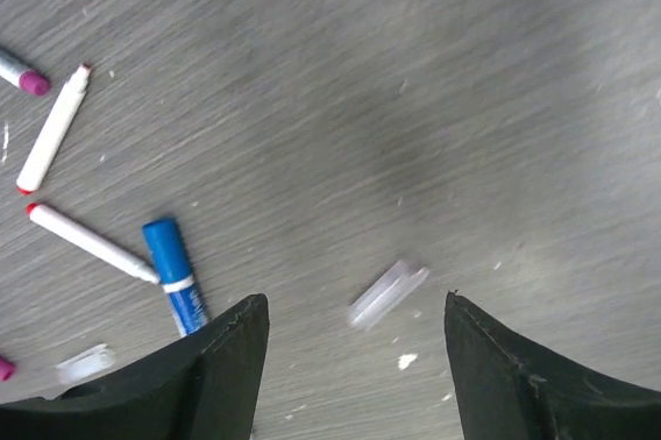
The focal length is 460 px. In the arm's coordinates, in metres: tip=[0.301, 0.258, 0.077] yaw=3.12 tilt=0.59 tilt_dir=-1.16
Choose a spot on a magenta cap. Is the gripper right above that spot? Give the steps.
Magenta cap: at (33, 83)
Spot straight below the gripper: (392, 241)
Error right in the picture: about -0.172 m
Error up in the picture: about 0.068 m
Picture right, in the arm's axes = (cos(yaw), sin(yaw)) = (cos(3.12), sin(3.12)) = (-1.000, 0.022)
Picture up, in the arm's axes = (-sin(yaw), cos(yaw)) = (-0.022, -1.000)
Move = error right * picture right + error up * picture up = -0.172 * (-1.000, 0.022) + 0.068 * (-0.022, -1.000) = (0.171, -0.072) m
Target = tip + move = (0.301, 0.258) + (0.171, -0.072) = (0.472, 0.186) m
Length of the move = sqrt(0.171^2 + (-0.072)^2) = 0.186 m
Lined up (within 0.02 m)? 0.186 >= 0.02, so no
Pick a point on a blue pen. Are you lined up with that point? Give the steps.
Blue pen: at (162, 236)
Spot straight below the gripper: (392, 241)
Error right in the picture: about -0.112 m
Error up in the picture: about -0.003 m
Picture right, in the arm's axes = (cos(yaw), sin(yaw)) = (cos(3.12), sin(3.12)) = (-1.000, 0.022)
Picture up, in the arm's axes = (-sin(yaw), cos(yaw)) = (-0.022, -1.000)
Move = error right * picture right + error up * picture up = -0.112 * (-1.000, 0.022) + (-0.003) * (-0.022, -1.000) = (0.112, 0.001) m
Target = tip + move = (0.301, 0.258) + (0.112, 0.001) = (0.413, 0.259) m
Length of the move = sqrt(0.112^2 + 0.001^2) = 0.112 m
Lined up (within 0.02 m)? 0.112 >= 0.02, so no
